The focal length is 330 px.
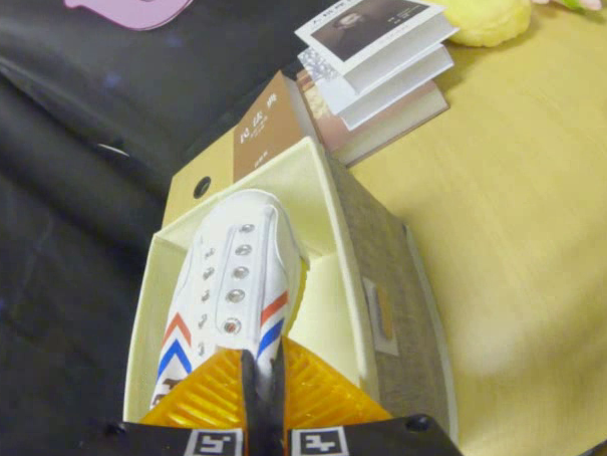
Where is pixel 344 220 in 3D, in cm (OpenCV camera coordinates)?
(2.2, -0.4, 17.7)

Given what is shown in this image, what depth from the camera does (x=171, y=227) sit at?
29.0 cm

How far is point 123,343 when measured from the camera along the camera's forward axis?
2.077 ft

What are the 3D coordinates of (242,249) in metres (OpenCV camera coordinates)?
(-0.030, 0.013, 0.162)

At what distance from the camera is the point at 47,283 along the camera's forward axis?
1.802ft

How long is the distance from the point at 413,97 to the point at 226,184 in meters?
0.40

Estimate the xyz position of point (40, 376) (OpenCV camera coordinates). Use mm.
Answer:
(-515, 361, 439)

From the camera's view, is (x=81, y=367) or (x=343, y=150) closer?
(x=343, y=150)

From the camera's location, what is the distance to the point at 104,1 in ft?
1.65

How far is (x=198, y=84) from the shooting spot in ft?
2.47

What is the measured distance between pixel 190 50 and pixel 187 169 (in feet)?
1.16

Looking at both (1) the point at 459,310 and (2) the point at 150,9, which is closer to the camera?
(1) the point at 459,310

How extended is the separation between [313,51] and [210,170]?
14.27 inches

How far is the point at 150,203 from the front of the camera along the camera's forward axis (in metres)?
0.84

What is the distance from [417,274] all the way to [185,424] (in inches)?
9.45

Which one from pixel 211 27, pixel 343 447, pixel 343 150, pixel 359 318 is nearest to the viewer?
pixel 343 447

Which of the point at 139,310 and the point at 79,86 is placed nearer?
the point at 139,310

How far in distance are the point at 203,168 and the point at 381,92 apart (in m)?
0.50

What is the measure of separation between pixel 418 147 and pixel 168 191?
767mm

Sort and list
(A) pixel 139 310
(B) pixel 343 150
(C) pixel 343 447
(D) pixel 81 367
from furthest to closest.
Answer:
(D) pixel 81 367 > (B) pixel 343 150 > (A) pixel 139 310 > (C) pixel 343 447

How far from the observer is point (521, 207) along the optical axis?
0.844 feet

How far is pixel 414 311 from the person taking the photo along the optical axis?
22.0 centimetres

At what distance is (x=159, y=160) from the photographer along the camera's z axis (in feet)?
2.96
